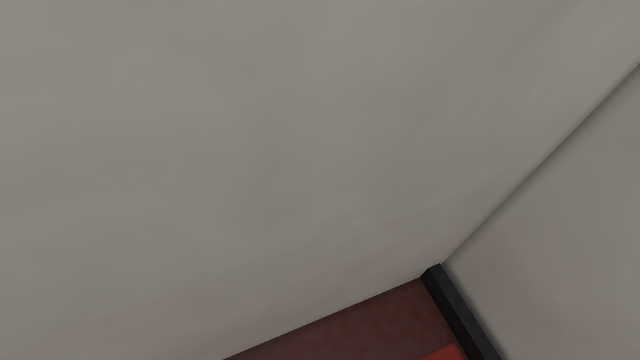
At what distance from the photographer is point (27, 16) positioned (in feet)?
0.88

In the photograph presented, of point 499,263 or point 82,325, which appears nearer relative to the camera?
point 82,325

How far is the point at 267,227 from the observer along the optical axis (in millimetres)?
674

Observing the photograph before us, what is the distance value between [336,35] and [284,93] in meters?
0.09

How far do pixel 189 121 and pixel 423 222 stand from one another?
78.3 cm

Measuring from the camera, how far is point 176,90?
367 mm

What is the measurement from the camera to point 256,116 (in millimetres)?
441

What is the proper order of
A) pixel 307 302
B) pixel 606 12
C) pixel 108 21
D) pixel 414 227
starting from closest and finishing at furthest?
pixel 108 21
pixel 606 12
pixel 414 227
pixel 307 302

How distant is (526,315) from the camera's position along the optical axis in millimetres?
1240

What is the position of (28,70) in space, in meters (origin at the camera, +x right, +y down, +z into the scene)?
(-0.230, -0.086, 0.296)

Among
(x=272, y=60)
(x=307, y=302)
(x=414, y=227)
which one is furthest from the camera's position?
(x=307, y=302)

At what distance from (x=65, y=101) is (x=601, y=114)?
1047 millimetres

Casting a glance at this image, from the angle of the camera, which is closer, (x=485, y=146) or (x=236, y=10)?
(x=236, y=10)

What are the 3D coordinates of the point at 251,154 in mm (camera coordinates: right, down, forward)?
(-90, -34, 493)

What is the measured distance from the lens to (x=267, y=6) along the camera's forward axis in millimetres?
338

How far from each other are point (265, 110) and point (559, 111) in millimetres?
698

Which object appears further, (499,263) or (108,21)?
(499,263)

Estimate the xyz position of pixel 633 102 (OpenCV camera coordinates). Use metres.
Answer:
(0.684, -0.169, 0.817)

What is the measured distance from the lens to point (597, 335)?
1.03m

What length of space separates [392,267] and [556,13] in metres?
0.94

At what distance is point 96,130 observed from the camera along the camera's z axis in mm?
365

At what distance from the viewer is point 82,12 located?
28.0 cm

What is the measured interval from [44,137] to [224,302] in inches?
24.69
